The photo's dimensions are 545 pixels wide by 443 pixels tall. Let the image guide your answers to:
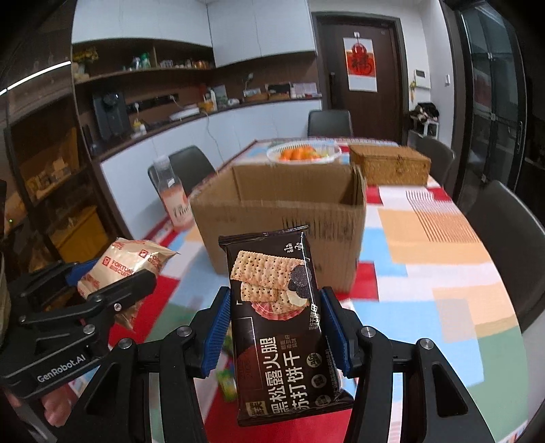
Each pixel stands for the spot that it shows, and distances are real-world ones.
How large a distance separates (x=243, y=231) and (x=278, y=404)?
0.723ft

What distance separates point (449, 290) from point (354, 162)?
1.578 ft

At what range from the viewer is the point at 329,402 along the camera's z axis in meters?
0.073

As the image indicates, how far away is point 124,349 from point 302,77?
242.4 centimetres

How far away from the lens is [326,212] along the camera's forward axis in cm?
22.0

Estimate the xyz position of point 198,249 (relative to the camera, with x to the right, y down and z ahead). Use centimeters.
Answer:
(-16.9, 3.2, 43.7)

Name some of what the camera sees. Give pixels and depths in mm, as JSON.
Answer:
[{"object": "colourful tablecloth", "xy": [425, 273], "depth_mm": 300}, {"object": "cardboard box", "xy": [282, 221], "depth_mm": 245}]

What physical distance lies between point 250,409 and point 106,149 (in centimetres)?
156.3

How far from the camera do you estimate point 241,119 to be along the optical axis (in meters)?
1.922

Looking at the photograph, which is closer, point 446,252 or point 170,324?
point 170,324

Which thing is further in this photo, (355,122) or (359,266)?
(355,122)

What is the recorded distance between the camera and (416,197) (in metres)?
0.497

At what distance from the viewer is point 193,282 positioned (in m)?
0.360

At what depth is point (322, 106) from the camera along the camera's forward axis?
5.716 ft

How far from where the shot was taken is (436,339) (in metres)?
0.205

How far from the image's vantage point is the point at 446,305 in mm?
239

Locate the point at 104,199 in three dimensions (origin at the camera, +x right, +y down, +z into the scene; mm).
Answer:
(-923, -192, 839)

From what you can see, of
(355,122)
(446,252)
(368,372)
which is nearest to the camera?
(368,372)
